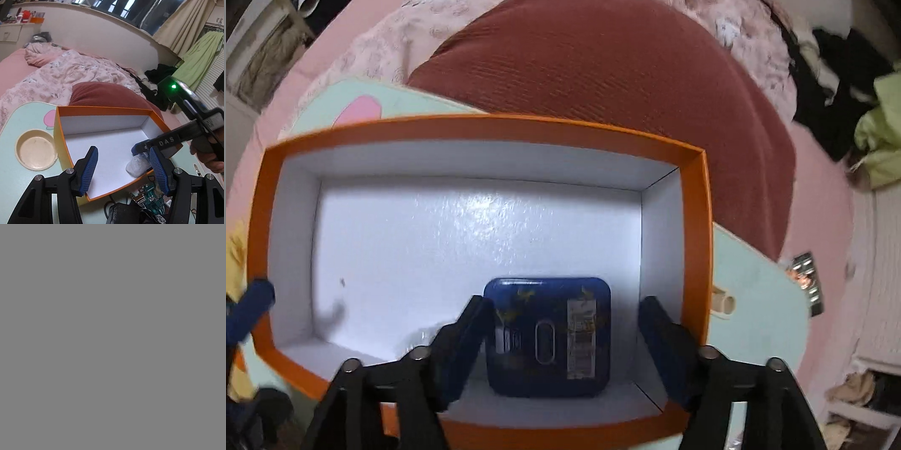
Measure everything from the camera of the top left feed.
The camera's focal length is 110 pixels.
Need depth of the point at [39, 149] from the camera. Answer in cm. 15.5 centimeters
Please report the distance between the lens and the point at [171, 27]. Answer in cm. 96.4 centimeters
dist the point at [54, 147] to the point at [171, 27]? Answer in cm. 157.4 centimeters
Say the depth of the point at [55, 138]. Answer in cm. 16.8 centimeters
